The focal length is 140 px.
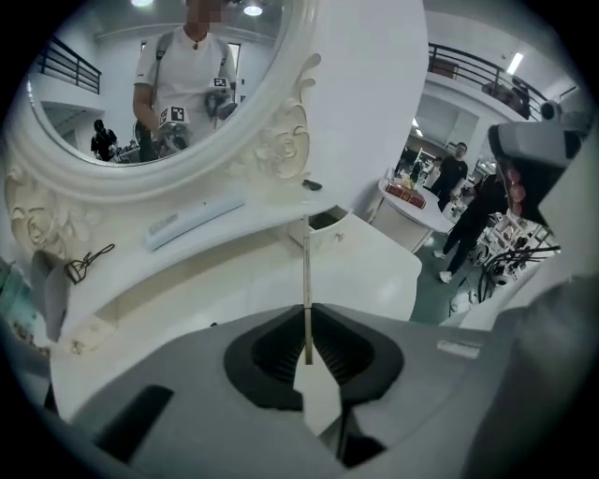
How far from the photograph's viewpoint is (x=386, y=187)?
88.1cm

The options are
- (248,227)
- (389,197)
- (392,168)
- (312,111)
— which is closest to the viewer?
(248,227)

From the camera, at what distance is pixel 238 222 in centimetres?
22.1

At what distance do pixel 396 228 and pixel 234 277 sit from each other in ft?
3.128

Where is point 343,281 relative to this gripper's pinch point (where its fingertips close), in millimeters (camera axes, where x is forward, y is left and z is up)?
(172, -73, -38)

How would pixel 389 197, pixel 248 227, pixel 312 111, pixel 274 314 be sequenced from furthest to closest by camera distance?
pixel 389 197 > pixel 312 111 > pixel 248 227 > pixel 274 314

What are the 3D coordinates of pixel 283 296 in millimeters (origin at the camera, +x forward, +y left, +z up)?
(236, 38, -104)

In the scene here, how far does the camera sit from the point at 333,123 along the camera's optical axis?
0.379 metres

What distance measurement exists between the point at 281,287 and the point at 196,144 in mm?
302

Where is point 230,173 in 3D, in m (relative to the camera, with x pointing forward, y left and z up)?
(0.248, 0.148, 0.127)

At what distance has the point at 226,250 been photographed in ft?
0.935

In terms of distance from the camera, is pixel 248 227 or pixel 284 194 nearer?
pixel 248 227

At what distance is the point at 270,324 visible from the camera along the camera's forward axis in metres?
0.074

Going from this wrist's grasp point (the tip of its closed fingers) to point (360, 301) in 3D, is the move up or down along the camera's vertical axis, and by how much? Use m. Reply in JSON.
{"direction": "down", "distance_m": 0.073}

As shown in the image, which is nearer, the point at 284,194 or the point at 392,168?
the point at 284,194

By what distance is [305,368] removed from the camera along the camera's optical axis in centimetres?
15.8

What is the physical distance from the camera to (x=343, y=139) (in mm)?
462

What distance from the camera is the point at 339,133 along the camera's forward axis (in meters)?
0.426

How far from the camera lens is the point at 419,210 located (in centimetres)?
74.9

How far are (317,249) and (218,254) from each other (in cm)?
21.4

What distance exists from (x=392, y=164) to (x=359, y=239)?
47.92 inches

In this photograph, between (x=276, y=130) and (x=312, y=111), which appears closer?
(x=276, y=130)

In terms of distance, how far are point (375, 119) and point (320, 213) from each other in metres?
0.592

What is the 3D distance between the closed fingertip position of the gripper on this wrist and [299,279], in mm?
162

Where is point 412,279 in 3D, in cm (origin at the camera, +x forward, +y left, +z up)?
(31.8, -28.7, -11.3)

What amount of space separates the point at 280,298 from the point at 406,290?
0.975ft

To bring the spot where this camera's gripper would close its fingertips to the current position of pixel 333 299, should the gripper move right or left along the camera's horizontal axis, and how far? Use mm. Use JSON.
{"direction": "right", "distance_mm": 45}
